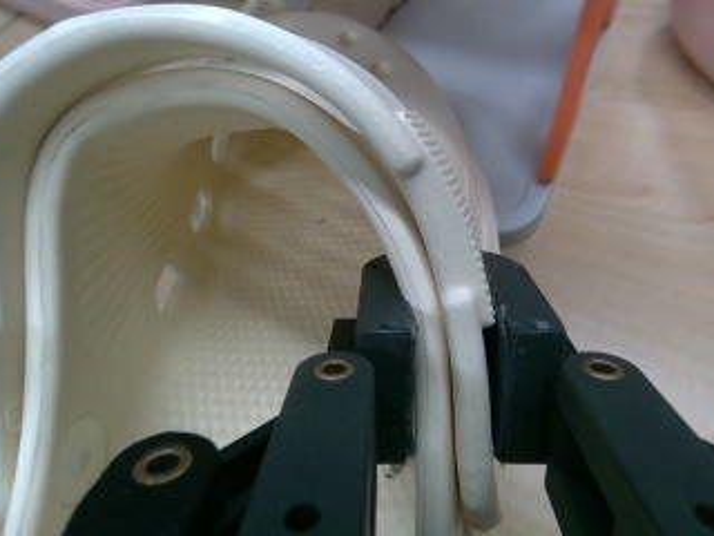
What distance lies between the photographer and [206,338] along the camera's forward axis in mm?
187

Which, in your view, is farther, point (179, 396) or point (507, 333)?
point (179, 396)

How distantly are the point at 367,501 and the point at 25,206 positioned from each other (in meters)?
0.088

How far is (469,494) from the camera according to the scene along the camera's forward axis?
0.265 feet

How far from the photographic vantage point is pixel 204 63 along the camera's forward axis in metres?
0.086

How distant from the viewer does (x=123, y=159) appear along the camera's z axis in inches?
4.47

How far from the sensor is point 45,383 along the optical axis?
4.06 inches

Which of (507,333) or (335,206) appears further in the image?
(335,206)

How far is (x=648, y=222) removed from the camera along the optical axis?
20.3cm

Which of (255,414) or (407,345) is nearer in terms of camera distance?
(407,345)

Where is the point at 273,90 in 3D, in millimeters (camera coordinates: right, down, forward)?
(-14, -30, 85)

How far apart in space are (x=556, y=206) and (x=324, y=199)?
107mm

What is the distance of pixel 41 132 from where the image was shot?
9.3 centimetres

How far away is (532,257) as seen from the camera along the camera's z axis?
20.8 cm

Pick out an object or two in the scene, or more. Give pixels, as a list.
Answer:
- clog (150, 278)

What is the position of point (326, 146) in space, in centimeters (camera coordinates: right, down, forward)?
(-0.5, -2.1, 8.5)

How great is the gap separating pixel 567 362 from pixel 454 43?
24.4 centimetres

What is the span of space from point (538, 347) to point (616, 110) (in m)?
0.211
